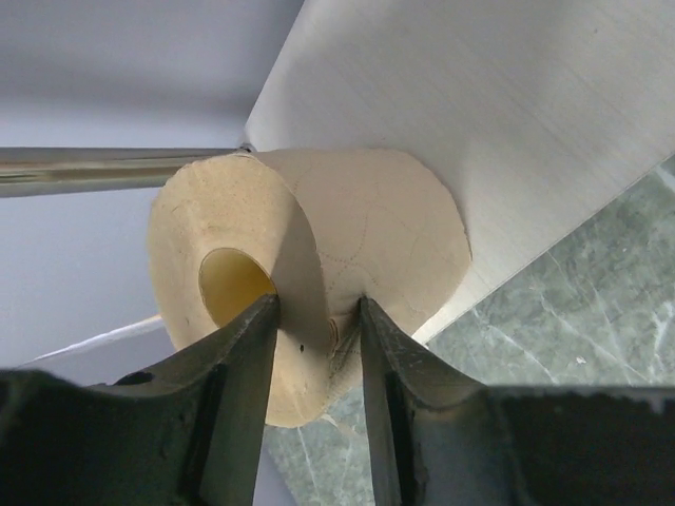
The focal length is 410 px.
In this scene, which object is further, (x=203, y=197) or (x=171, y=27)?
(x=171, y=27)

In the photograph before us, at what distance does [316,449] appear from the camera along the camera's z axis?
43.1cm

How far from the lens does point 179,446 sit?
65 millimetres

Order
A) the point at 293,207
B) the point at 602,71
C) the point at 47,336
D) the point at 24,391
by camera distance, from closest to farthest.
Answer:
the point at 24,391, the point at 293,207, the point at 602,71, the point at 47,336

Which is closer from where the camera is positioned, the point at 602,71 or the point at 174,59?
the point at 602,71

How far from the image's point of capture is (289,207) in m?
0.134

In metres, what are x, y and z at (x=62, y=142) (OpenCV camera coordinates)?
(-0.170, -0.070, 0.254)

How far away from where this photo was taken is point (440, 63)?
202 mm

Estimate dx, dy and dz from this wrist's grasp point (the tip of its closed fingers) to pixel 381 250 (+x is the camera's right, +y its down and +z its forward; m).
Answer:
(0.015, -0.021, 0.003)

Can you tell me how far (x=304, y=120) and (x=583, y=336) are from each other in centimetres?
21.6

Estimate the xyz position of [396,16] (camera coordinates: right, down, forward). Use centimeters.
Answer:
(3.1, -12.4, 21.2)

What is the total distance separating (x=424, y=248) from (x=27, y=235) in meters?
0.290

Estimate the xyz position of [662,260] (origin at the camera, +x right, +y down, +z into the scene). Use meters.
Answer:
(0.167, 0.003, 0.209)

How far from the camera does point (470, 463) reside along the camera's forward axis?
2.9cm

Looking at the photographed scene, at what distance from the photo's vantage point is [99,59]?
0.749 feet

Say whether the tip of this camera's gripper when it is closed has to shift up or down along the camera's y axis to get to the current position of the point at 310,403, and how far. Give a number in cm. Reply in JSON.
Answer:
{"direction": "down", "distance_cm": 3.4}

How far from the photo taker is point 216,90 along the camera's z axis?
29.0 cm

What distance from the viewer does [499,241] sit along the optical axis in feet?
0.653

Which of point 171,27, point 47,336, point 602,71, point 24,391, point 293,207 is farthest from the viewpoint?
point 47,336

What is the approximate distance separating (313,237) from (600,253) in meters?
0.181

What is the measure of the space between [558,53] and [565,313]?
14.8 cm

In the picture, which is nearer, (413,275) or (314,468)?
(413,275)

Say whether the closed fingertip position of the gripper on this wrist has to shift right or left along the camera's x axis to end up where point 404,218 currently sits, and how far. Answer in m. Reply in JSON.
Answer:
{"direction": "right", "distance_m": 0.027}

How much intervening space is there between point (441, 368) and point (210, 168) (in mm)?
111

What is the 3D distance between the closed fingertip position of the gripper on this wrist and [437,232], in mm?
64

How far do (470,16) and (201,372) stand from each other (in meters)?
0.192

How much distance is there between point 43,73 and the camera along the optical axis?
0.218 meters
